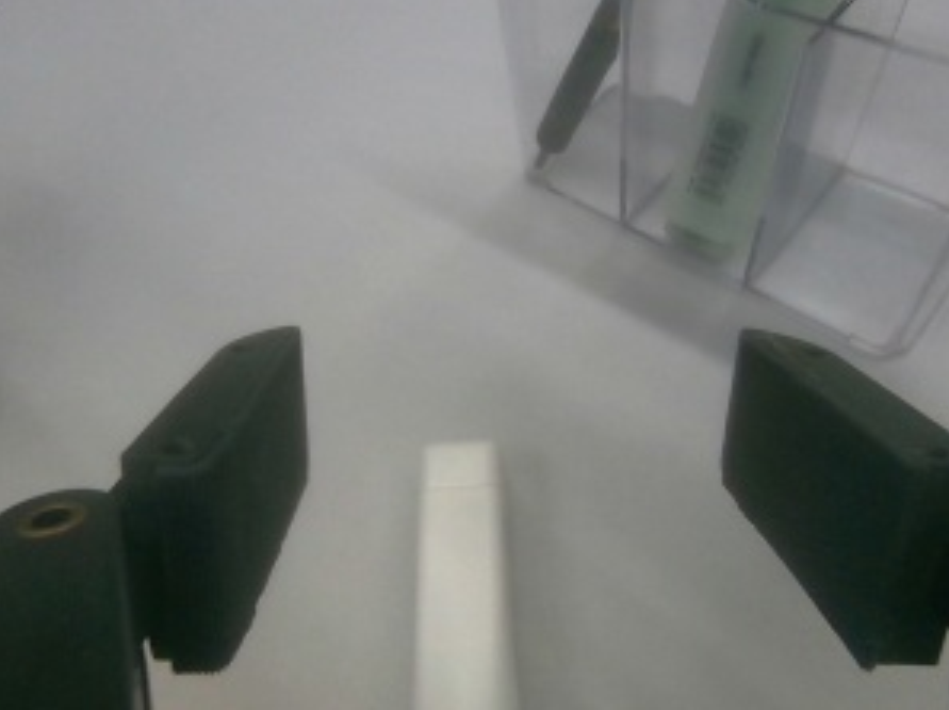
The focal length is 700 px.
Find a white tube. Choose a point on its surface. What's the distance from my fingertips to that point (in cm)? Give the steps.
Where the fingertips would meet: pixel (507, 366), depth ≈ 11.2 cm
White tube: pixel (464, 577), depth ≈ 14.9 cm
Ahead = object depth − fingertip depth = 14.9 − 11.2 = 3.7 cm
Right of the fingertips ≈ -0.6 cm
Down from the fingertips ≈ 4.7 cm
Total distance = √(ahead² + right² + down²) = √(3.7² + (-0.6)² + 4.7²) = 6.0 cm
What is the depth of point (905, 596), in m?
0.07
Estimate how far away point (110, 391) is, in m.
0.22
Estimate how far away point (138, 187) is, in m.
0.27
